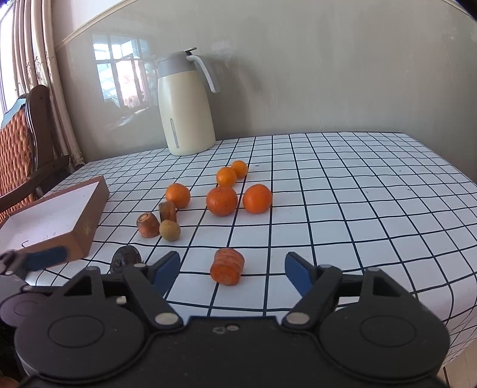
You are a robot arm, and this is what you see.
1. Is the width of the small tan round fruit at (169, 229) smaller than 1.2 cm?
nope
2. In this gripper camera view, is the bright orange carrot stub at (227, 266) narrow enough to fit between fingers that open to 7 cm?
yep
3. Using the wrist camera's axes, express the position of the small tan round fruit at (169, 229) relative to the bright orange carrot stub at (227, 266) as left/right, up/down and forward/back distances. Measure in cm.
left: 7.3, then up: 2.4, then forward: 6.9
